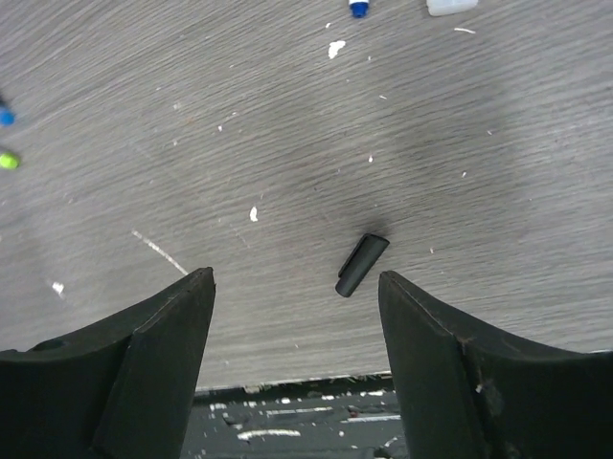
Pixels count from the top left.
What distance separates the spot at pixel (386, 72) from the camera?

Roughly 19.8 cm.

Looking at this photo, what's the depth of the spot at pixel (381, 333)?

Approximately 22.7 cm.

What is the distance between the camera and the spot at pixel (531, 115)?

It's about 18.1 cm away.

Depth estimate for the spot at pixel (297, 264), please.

23.5 cm from the camera.

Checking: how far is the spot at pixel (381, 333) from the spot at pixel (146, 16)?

Somewhere around 24.5 cm.

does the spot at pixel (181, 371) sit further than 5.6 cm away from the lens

Yes.

